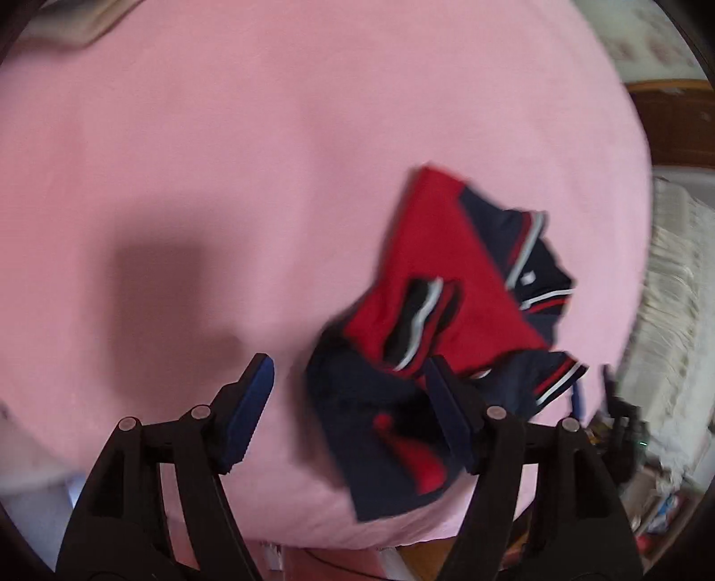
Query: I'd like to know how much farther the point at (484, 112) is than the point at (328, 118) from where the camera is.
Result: Approximately 4.7 centimeters
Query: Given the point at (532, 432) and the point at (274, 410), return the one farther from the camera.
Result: The point at (274, 410)
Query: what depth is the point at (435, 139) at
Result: Approximately 20.0 centimeters
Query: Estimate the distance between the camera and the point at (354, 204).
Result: Approximately 18.7 centimeters
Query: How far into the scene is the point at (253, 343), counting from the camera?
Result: Approximately 17.9 centimeters
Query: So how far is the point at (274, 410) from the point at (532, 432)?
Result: Approximately 18.1 centimeters
